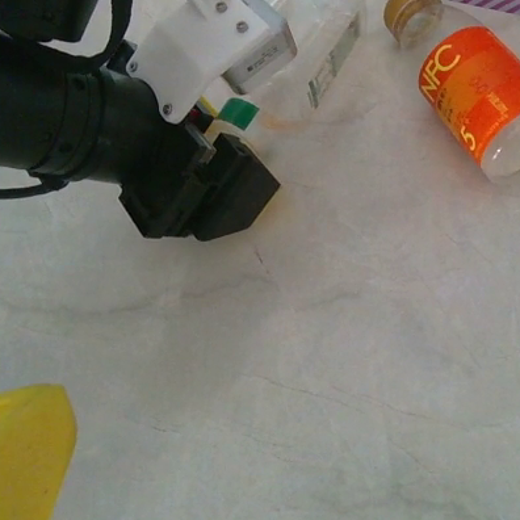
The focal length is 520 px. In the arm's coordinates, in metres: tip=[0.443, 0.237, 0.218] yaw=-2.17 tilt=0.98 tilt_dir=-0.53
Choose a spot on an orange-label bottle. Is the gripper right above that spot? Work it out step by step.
Orange-label bottle: pixel (485, 95)
Where the gripper would land: (370, 471)
Error right in the picture ≈ 0.078 m
Error up in the picture ≈ 0.189 m
Picture right, in the arm's axes = (cos(yaw), sin(yaw)) = (cos(-2.17), sin(-2.17)) = (-0.564, -0.826)
Picture up, in the arm's axes = (-sin(yaw), cos(yaw)) = (0.826, -0.564)
Move = error right × picture right + error up × picture up = 0.078 × (-0.564, -0.826) + 0.189 × (0.826, -0.564) = (0.112, -0.171) m
New position = tip + move = (0.443, 0.237) + (0.112, -0.171) = (0.555, 0.066) m
Length of the move = √(0.112² + (-0.171)²) = 0.204 m
Lined up (within 0.02 m)? 0.204 ≥ 0.02, so no
